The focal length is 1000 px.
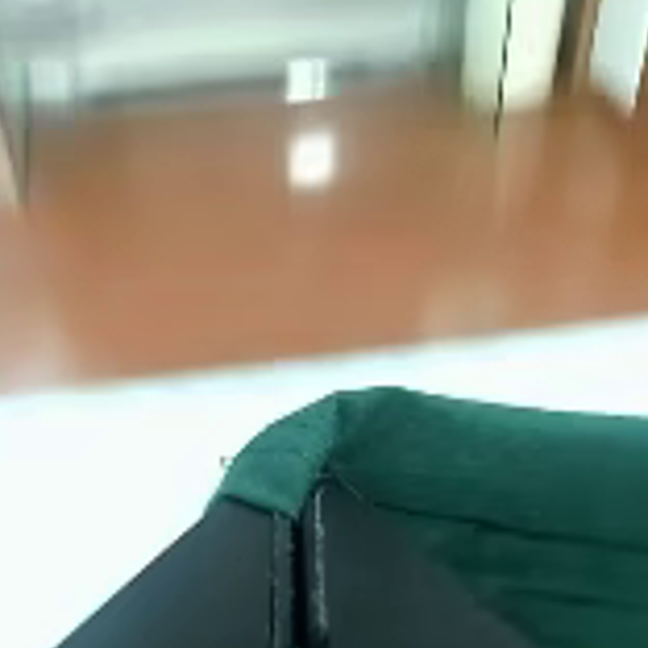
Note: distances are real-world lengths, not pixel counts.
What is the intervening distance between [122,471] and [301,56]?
171.1 cm

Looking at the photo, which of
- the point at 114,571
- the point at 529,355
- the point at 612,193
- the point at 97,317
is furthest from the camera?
the point at 612,193

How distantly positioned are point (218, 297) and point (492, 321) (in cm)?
49.0

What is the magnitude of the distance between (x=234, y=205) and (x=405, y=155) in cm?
42.1

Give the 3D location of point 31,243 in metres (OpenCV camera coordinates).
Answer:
(-0.554, -0.153, 1.884)

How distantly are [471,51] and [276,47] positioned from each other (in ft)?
1.511

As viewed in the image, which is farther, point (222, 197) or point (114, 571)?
point (222, 197)

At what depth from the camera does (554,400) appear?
37.33 inches

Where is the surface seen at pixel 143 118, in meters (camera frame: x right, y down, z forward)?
(-0.413, -0.470, 2.285)

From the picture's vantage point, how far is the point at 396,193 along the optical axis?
2073 millimetres

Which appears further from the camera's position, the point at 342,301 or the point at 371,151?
the point at 371,151

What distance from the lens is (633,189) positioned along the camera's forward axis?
2131mm

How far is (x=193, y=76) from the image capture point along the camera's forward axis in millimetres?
2376

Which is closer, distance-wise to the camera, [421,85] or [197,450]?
[197,450]

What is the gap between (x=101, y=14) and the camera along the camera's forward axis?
2.209 metres

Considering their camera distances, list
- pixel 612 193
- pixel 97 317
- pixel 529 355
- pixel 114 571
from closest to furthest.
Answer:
1. pixel 114 571
2. pixel 529 355
3. pixel 97 317
4. pixel 612 193

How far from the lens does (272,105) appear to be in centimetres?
236.6

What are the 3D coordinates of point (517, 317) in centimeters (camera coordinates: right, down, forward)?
(34.7, -1.1, 180.1)

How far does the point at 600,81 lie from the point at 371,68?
54.7 centimetres

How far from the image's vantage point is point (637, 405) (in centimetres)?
94.3

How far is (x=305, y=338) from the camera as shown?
5.609 ft

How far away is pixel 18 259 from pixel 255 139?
2.121 feet

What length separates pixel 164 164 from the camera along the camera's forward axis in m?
2.132
